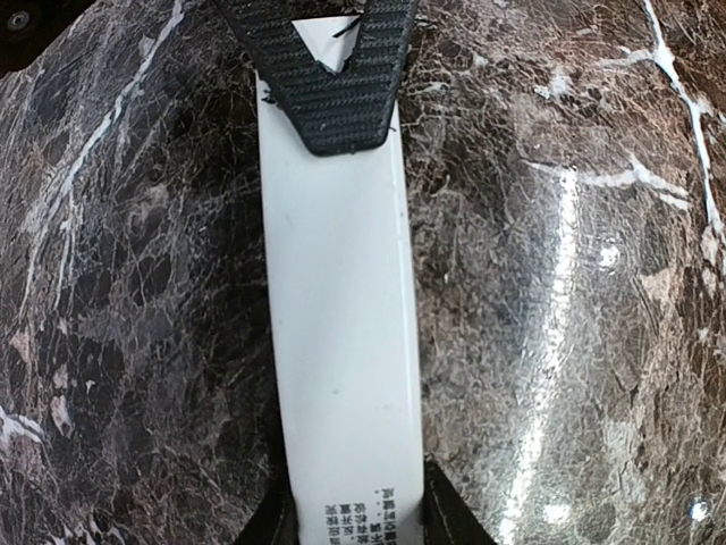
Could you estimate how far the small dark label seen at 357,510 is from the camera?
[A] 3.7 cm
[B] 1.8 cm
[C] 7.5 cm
C
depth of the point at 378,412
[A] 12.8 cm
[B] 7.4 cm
B
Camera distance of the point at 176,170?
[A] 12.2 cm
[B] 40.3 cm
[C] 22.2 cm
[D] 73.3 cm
A
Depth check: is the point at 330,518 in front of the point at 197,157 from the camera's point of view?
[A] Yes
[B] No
A
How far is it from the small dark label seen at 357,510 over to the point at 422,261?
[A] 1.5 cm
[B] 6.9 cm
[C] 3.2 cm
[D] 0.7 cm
B
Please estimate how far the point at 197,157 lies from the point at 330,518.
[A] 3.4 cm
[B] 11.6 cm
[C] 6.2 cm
B
